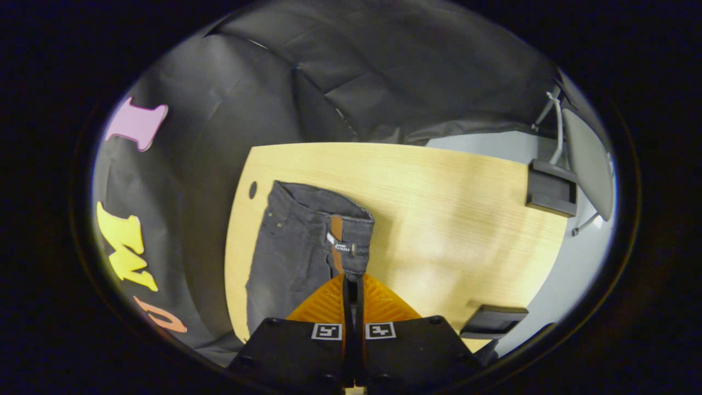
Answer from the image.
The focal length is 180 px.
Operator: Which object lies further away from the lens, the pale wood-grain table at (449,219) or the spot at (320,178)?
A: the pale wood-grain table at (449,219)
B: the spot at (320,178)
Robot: B
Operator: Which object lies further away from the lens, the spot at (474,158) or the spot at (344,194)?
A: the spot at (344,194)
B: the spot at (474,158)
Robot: A
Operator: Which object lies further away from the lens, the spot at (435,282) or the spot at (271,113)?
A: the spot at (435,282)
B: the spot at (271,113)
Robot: B
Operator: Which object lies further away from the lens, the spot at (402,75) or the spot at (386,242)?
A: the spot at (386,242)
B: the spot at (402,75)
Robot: B
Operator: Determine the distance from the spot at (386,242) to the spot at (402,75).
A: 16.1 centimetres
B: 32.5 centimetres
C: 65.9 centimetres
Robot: C
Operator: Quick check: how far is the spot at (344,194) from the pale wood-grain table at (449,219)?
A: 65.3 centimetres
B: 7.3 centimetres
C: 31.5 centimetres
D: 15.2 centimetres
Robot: D
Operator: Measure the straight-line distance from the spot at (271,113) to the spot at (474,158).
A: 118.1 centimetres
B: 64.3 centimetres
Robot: B
